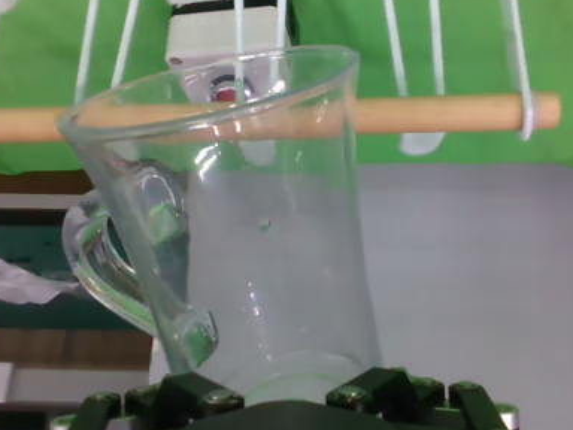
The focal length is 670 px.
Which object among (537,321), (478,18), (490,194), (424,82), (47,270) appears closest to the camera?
(478,18)

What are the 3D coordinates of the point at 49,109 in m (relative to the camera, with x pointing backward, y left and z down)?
(-0.264, 0.092, -0.041)

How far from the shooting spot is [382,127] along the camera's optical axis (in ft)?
0.834

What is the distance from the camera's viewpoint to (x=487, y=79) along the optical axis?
19.49 inches

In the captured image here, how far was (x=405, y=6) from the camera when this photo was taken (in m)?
0.440

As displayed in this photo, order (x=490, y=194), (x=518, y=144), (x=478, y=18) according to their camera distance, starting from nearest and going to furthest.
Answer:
(x=478, y=18)
(x=518, y=144)
(x=490, y=194)

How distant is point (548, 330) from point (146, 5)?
488 millimetres

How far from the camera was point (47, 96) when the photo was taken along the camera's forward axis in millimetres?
543

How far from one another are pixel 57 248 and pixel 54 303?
220 mm

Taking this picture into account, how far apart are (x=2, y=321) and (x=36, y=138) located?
1119mm

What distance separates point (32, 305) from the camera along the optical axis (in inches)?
46.82

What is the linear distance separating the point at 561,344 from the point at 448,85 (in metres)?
0.311

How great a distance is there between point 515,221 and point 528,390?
174 mm

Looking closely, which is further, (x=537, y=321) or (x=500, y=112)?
(x=537, y=321)

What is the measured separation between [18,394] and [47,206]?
44.7 centimetres

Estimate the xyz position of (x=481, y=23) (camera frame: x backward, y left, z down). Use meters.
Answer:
(-0.448, -0.131, -0.129)

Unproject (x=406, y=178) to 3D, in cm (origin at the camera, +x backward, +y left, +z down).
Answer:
(-74.4, -13.3, -4.1)

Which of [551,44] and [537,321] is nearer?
[551,44]

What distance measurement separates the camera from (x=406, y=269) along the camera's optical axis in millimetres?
707

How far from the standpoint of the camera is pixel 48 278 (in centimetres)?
108.7

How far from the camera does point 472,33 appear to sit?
1.500 feet

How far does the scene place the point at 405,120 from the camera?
25.1 centimetres

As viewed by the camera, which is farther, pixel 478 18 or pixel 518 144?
pixel 518 144
